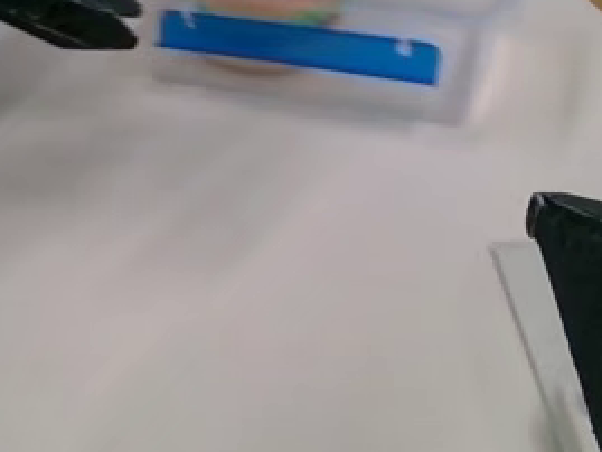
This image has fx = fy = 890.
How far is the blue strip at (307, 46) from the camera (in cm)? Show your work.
Physical size ≈ 14.2 cm
Edges: (162, 26), (441, 66)
Size in the image = √((441 - 162)² + (66 - 26)²) = 282 px
Distance from the camera = focal length × physical size / size in the image = 890 × 14.2 / 282 = 44.8 cm
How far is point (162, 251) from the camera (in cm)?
37.9
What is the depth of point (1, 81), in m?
0.504
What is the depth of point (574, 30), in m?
0.525
